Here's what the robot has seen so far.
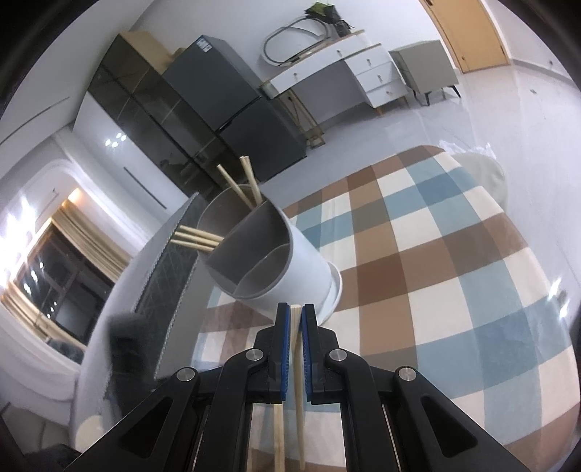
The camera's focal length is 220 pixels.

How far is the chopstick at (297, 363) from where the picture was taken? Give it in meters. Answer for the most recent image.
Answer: 0.12 metres
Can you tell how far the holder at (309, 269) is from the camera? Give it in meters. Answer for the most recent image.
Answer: 0.24 metres
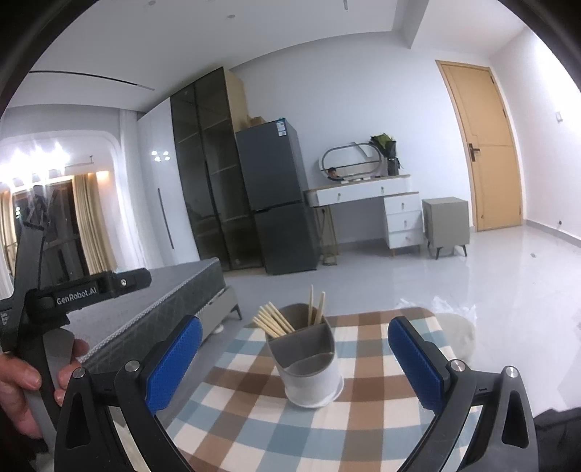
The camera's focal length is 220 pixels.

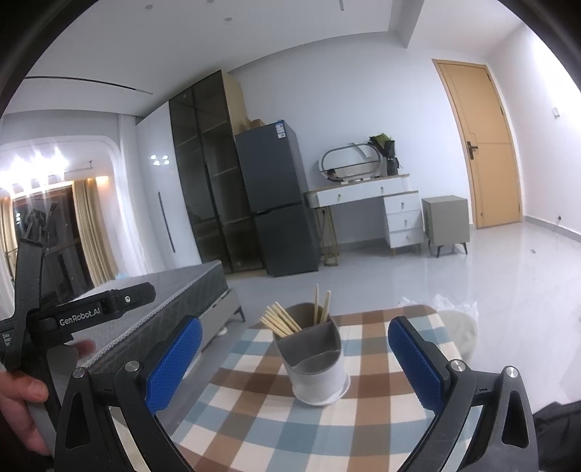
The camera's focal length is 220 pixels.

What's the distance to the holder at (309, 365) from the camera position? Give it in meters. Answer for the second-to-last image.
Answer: 0.34 metres
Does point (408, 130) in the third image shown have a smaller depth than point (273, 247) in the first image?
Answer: no
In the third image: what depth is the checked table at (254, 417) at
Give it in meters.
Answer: 0.34 metres
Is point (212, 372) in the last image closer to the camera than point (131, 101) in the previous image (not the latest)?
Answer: yes
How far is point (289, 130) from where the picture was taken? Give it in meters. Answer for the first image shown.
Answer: 1.60 metres
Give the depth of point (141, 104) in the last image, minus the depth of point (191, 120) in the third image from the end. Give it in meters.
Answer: 0.27 metres
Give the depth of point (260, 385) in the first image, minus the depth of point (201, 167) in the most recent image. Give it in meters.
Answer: -2.01 metres
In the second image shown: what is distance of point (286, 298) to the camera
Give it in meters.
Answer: 1.63 metres
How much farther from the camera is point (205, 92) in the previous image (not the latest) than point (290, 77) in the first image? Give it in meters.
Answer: 0.53 metres
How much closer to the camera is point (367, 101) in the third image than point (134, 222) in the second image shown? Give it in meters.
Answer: 0.30 metres
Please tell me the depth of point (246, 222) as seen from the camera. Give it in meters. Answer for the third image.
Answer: 2.16 metres
